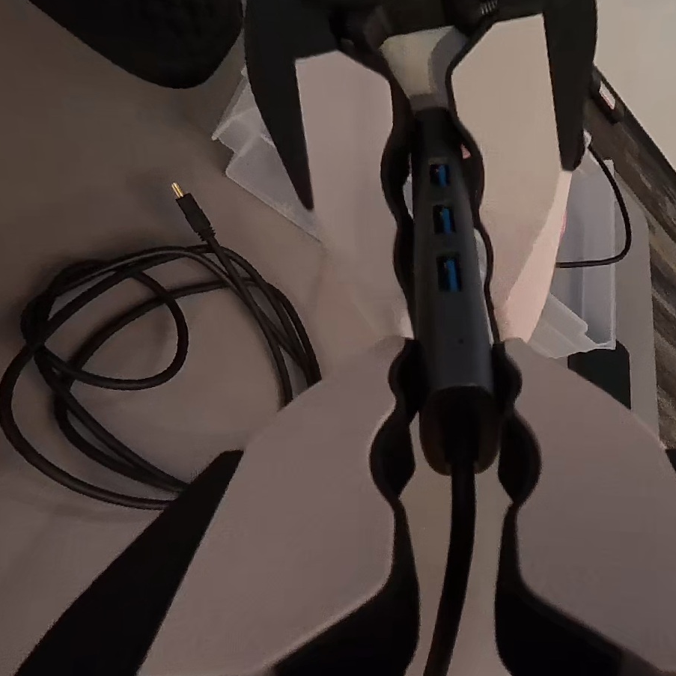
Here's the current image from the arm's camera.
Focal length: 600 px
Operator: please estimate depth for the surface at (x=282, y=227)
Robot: Roughly 16.3 inches from the viewpoint.
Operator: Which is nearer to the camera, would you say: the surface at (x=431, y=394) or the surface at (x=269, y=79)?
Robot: It's the surface at (x=431, y=394).
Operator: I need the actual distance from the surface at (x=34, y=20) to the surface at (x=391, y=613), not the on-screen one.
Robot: The distance is about 15.2 inches.
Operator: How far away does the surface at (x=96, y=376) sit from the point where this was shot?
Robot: It's 11.5 inches away.
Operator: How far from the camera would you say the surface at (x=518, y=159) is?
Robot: Maybe 6.2 inches.
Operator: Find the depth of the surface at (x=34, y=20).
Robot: 14.4 inches from the camera.
